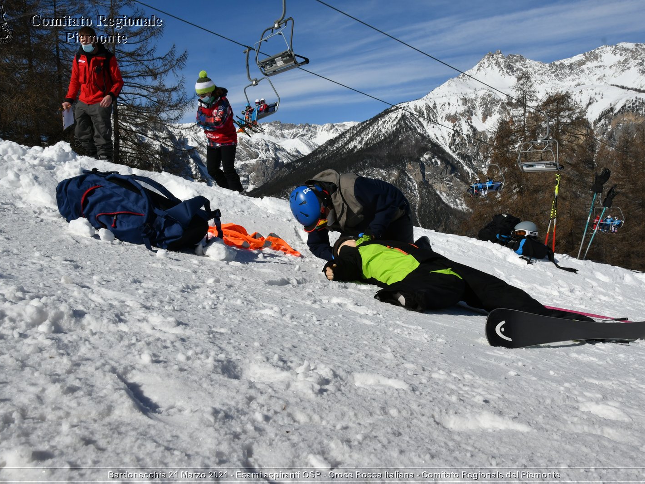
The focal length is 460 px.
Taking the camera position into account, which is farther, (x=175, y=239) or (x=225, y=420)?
(x=175, y=239)

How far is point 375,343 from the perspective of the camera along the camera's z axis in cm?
218

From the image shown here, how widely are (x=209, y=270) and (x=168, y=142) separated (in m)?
15.1

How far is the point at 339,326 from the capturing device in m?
2.44

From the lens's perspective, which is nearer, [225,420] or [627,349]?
[225,420]

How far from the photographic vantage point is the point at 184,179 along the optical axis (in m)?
6.41

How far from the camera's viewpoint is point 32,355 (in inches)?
57.0

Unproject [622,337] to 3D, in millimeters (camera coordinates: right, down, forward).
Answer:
(1977, 630, 3006)

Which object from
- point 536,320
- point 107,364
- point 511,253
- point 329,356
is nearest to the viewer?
point 107,364

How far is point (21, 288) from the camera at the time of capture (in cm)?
197

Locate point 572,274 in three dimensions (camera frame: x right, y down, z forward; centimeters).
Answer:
(408, 53, 745)

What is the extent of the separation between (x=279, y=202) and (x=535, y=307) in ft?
15.4

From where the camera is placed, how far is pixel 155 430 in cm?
118

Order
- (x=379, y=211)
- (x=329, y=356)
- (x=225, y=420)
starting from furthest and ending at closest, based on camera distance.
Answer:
(x=379, y=211), (x=329, y=356), (x=225, y=420)

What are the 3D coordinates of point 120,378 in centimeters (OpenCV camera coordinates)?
(-61, 41, 142)

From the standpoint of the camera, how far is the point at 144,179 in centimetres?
401

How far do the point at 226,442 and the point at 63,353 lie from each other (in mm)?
686

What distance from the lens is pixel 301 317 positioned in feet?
8.12

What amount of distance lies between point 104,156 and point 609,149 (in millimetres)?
31906

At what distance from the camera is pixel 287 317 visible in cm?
241

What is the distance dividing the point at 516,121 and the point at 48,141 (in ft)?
75.8

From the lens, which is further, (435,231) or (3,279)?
(435,231)

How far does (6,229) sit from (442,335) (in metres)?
2.90
